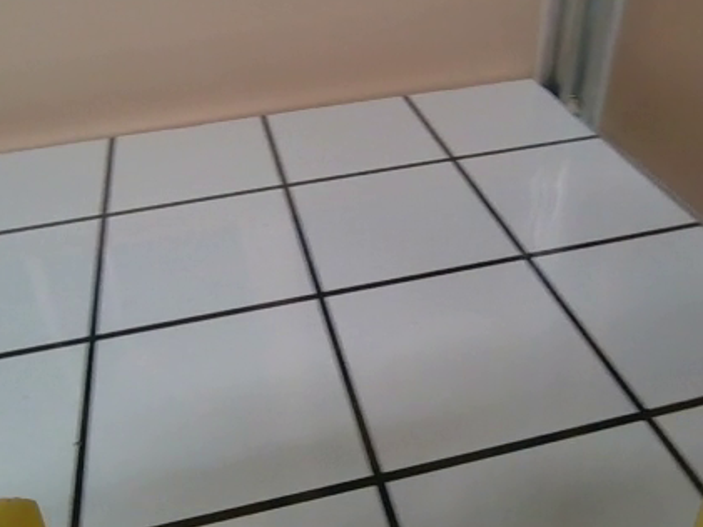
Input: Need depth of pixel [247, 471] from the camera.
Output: around 22.4 cm
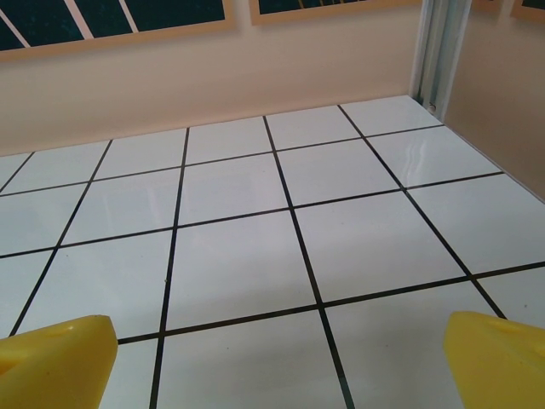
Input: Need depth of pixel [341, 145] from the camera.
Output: around 36.3 cm
